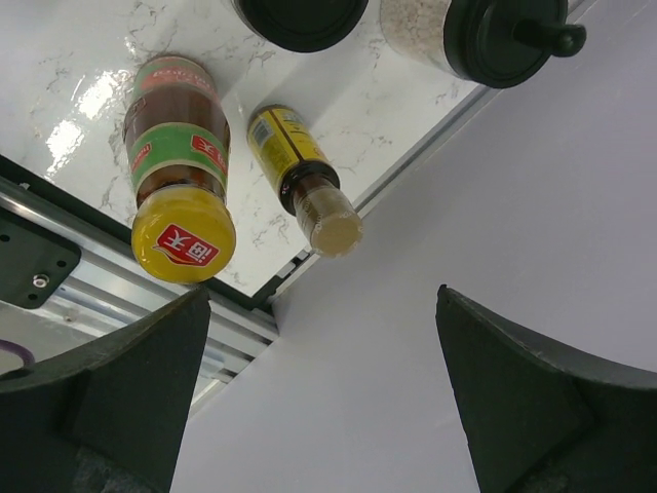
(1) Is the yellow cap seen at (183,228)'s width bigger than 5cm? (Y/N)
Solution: N
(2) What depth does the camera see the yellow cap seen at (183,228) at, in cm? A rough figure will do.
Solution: 13
